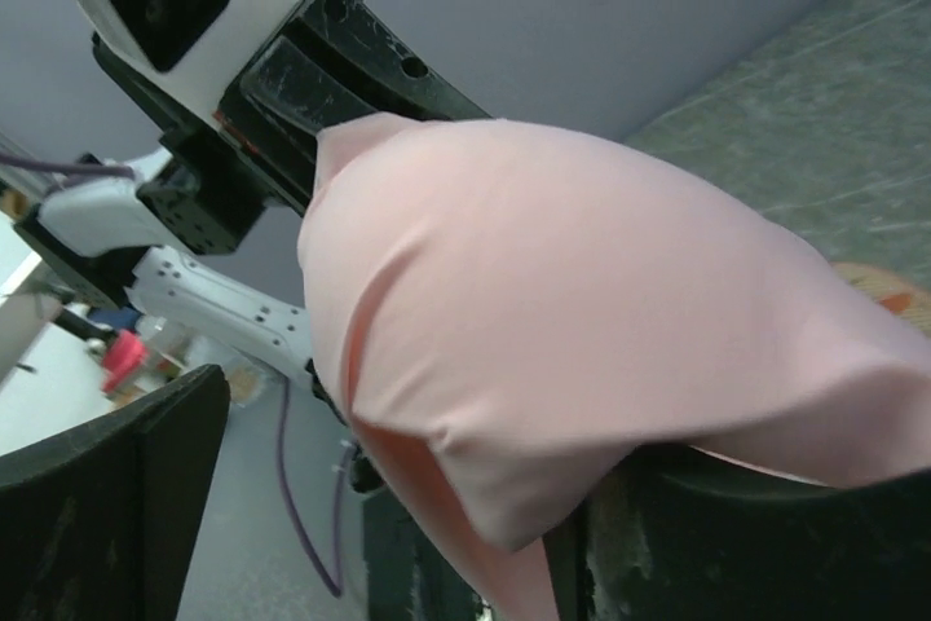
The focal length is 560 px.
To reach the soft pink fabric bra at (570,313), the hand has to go right.
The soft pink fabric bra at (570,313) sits 0.097 m from the camera.
